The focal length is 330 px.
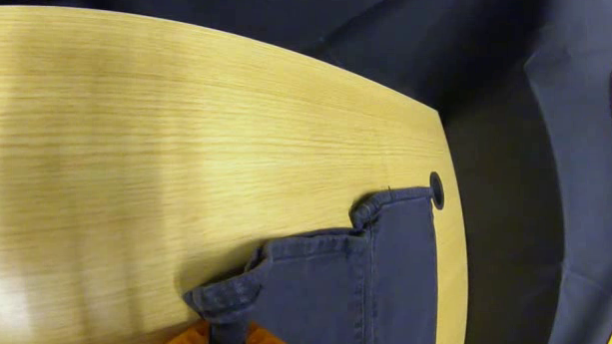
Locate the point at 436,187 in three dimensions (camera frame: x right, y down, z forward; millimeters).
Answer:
(194, 22, 444)

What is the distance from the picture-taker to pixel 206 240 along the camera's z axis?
0.155 meters

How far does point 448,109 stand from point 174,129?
554 millimetres

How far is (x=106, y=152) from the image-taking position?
12.7cm

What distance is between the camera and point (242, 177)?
0.601ft

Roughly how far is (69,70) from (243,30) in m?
0.575

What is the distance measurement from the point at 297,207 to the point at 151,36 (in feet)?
0.515

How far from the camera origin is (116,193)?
126 millimetres

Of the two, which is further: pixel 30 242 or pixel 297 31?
pixel 297 31

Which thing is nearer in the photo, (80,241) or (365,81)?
(80,241)

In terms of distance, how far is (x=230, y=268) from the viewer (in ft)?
0.527

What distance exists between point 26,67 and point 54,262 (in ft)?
0.357

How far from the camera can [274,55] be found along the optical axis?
0.792 ft

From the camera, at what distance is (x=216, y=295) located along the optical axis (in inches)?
5.31

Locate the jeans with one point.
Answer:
(340, 287)

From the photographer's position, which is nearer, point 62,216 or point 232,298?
point 62,216

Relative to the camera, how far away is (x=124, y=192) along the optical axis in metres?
0.129

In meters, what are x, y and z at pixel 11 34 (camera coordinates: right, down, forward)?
(-0.142, -0.089, 0.096)
